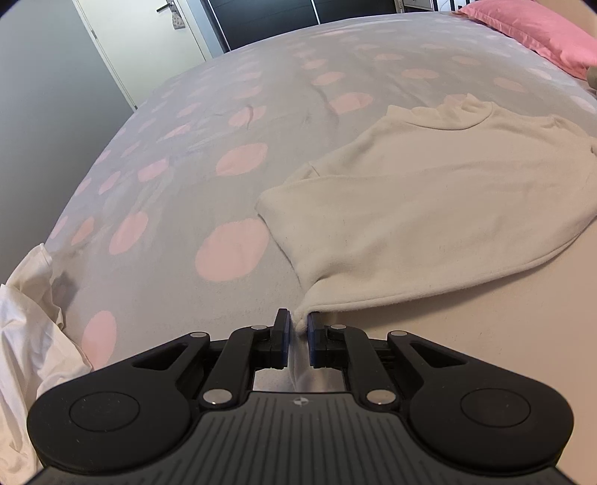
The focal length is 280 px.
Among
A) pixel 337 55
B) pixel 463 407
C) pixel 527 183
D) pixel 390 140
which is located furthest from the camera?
pixel 337 55

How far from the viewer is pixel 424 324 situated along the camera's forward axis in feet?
0.521

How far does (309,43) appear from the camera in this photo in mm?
737

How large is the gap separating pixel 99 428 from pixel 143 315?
22.0 centimetres

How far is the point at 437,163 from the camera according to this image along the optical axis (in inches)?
9.47

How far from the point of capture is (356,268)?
179 millimetres

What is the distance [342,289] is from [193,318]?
0.127 m

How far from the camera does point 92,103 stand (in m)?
1.374

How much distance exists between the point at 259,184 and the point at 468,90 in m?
0.369

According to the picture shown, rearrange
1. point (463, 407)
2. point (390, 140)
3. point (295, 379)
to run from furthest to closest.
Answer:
point (390, 140) → point (295, 379) → point (463, 407)

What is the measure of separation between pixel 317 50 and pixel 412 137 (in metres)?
0.572

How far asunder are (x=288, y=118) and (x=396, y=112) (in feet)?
0.534

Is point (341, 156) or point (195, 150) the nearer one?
point (341, 156)

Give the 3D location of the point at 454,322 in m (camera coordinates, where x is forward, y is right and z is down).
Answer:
(0.155, 0.099, 0.047)

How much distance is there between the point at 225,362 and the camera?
0.247ft

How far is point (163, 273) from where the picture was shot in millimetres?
257

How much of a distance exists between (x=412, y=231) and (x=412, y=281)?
0.048 metres

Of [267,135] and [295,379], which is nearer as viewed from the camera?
[295,379]

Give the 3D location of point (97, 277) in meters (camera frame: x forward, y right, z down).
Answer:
(0.290, -0.260, 0.036)

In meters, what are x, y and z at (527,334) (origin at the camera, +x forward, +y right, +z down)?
(0.131, 0.149, 0.056)

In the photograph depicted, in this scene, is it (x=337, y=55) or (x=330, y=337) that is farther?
(x=337, y=55)

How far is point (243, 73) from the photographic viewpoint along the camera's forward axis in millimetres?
666

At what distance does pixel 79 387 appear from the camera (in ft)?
0.161
